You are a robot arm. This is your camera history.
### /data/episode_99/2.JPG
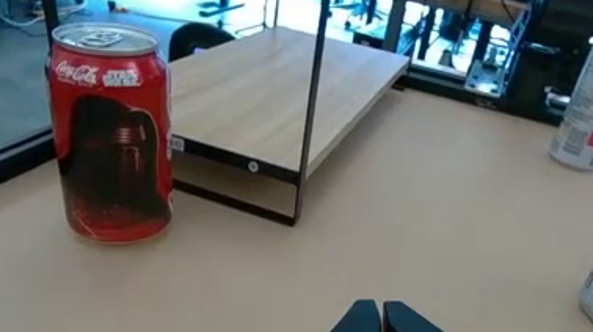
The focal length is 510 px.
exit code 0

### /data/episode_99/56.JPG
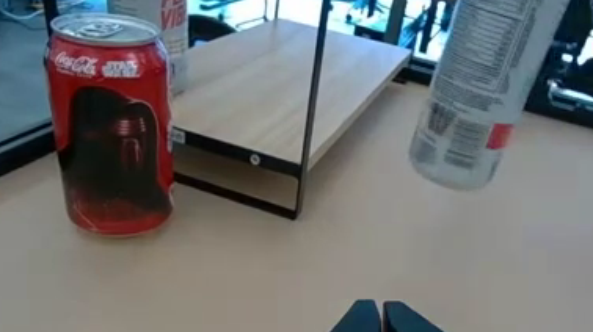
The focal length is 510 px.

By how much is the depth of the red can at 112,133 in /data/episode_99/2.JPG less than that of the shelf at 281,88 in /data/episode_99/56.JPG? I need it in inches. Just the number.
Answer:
7.9
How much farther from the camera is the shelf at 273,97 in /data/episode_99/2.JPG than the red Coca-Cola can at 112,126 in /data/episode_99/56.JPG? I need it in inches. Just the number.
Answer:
7.8
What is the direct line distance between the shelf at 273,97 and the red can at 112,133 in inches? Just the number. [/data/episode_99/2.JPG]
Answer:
8.6
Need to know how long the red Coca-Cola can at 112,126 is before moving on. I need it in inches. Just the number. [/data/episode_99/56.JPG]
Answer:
5.0
